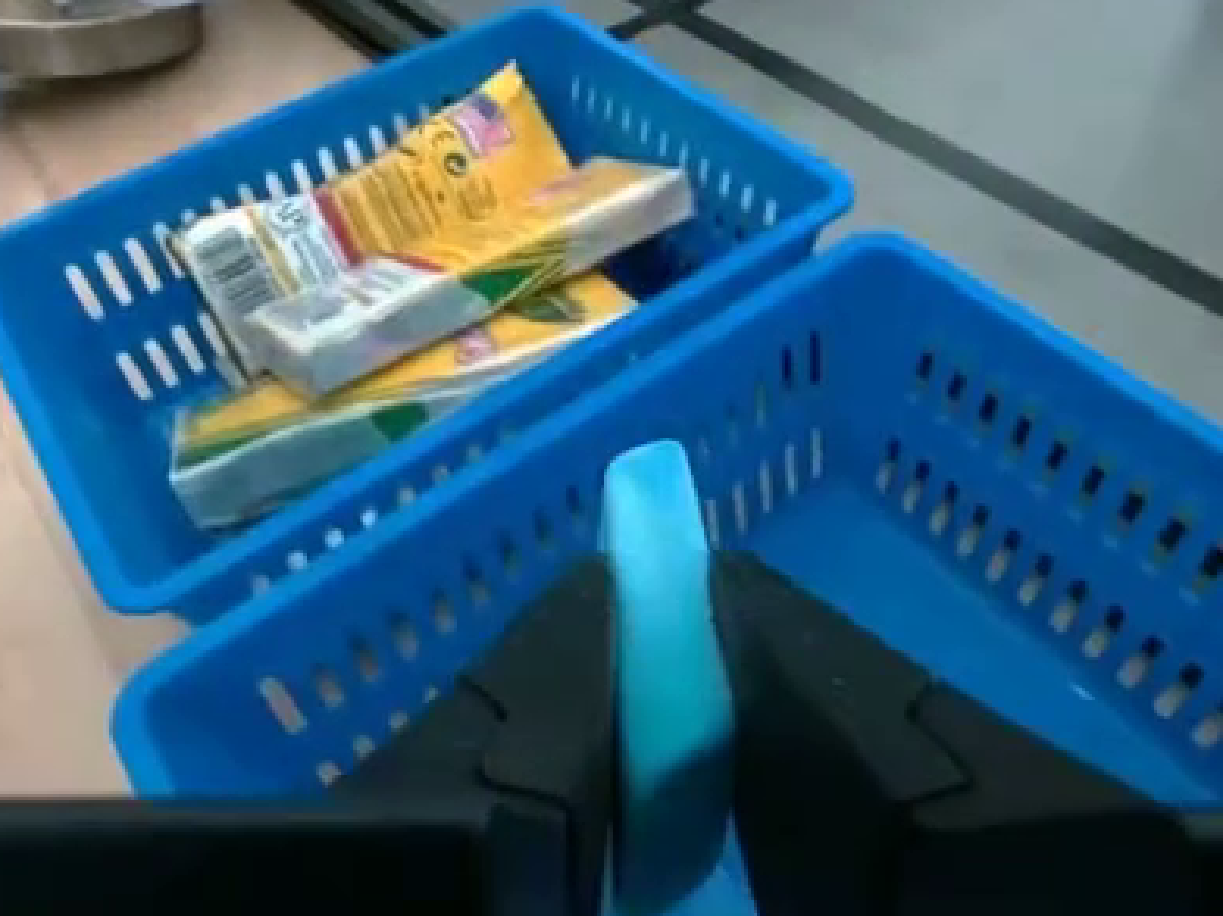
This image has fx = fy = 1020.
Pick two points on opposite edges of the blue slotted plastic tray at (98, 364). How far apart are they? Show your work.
Real size ~ 14.9 cm
Opposite edges: (35, 455), (756, 121)
Apparent size = sqrt((756 - 35)**2 + (455 - 121)**2) = 795 px
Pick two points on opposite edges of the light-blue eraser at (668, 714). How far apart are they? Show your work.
Real size ~ 4.8 cm
Opposite edges: (659, 442), (675, 898)
Apparent size = sqrt((675 - 659)**2 + (898 - 442)**2) = 456 px
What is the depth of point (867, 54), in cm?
189.7
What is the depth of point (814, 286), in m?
0.18
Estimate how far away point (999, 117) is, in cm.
172.0
